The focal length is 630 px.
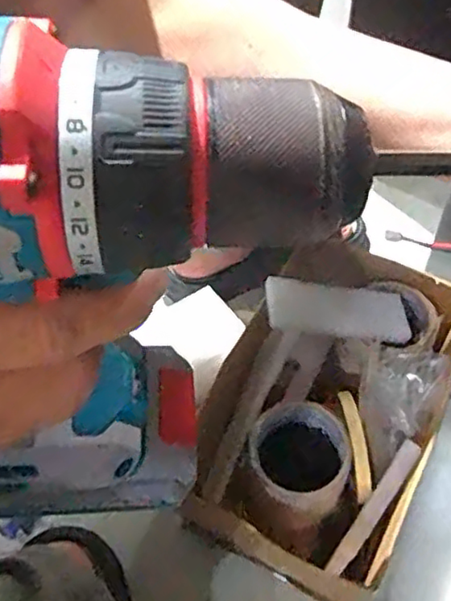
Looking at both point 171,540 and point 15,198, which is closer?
point 15,198

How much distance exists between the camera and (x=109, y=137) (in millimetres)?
127

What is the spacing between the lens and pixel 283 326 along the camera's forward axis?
1.952 feet

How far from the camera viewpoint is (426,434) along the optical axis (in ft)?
1.817

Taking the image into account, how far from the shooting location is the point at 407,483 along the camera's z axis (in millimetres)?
537

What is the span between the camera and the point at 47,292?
0.507ft

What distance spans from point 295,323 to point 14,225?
0.482 meters

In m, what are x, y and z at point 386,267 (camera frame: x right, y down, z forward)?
(0.172, -0.036, 0.663)

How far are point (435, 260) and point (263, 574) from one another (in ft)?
1.202

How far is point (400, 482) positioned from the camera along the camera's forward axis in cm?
55.2

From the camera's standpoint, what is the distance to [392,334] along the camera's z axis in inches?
24.23

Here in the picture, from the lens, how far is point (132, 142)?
12.8cm

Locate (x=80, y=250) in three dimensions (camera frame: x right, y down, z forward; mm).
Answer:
(-32, -11, 138)

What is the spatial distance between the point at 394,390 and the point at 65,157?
19.45 inches

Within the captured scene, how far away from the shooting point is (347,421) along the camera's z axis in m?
0.575

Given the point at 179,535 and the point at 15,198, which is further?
the point at 179,535

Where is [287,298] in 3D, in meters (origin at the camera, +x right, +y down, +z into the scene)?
(0.060, -0.003, 0.606)

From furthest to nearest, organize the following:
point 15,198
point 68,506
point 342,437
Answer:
point 342,437, point 68,506, point 15,198

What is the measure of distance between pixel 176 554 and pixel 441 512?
9.89 inches

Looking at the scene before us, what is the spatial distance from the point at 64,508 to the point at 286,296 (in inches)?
13.82

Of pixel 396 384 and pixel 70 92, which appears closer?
pixel 70 92

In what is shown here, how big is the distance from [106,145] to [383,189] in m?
0.797

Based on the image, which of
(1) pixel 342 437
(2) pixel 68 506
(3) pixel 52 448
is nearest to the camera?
(3) pixel 52 448
